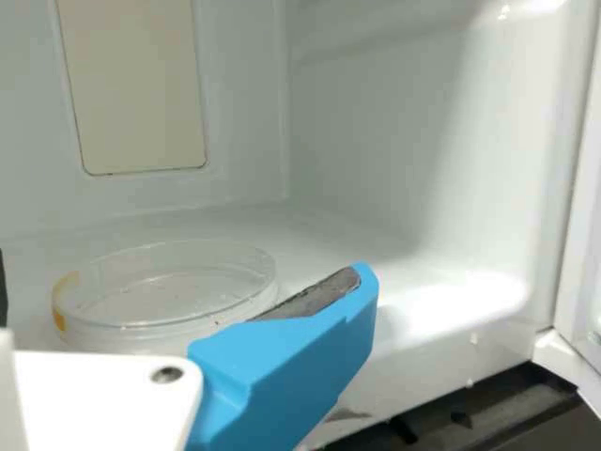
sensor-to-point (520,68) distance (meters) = 0.192
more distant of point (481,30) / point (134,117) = point (134,117)
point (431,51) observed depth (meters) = 0.240
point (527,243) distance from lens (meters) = 0.202
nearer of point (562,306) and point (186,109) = point (562,306)
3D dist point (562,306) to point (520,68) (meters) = 0.114
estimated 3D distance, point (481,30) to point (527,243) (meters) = 0.106
